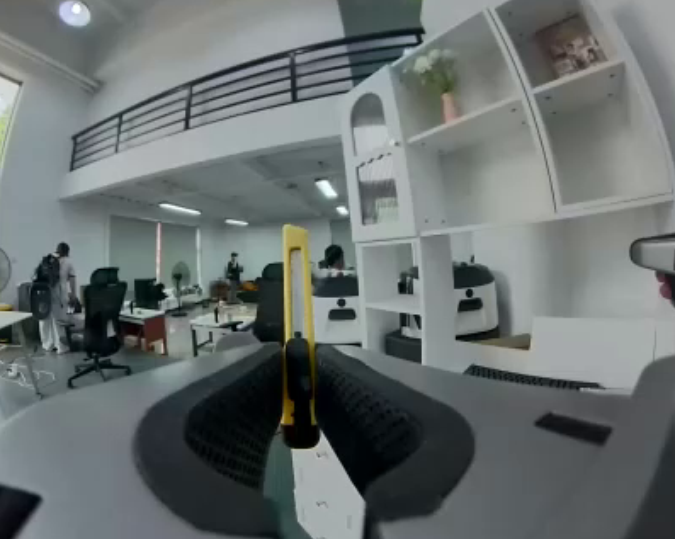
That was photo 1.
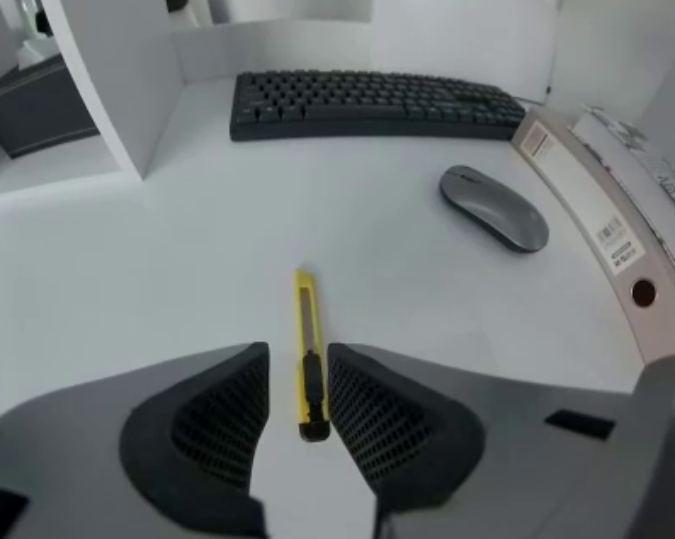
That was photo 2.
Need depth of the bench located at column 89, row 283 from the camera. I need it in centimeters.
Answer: 14
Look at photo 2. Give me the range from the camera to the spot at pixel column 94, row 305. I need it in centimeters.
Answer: 13
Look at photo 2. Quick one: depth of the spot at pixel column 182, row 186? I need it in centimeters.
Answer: 19
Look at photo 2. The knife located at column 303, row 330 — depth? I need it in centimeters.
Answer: 15
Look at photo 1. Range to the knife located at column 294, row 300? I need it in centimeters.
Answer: 12
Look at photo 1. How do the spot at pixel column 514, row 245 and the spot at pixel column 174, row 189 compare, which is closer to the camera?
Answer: spot at pixel column 514, row 245
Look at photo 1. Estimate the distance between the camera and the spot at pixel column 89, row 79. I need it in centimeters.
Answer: 245
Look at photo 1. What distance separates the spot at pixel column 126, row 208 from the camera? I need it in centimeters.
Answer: 422
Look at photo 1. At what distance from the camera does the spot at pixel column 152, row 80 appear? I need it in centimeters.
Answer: 256
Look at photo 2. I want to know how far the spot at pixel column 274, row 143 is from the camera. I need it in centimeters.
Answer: 23
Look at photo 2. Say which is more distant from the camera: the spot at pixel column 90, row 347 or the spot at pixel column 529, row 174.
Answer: spot at pixel column 529, row 174
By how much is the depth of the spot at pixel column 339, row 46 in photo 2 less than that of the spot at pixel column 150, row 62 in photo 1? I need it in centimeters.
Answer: 224
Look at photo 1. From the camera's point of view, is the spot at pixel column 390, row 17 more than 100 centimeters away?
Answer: yep
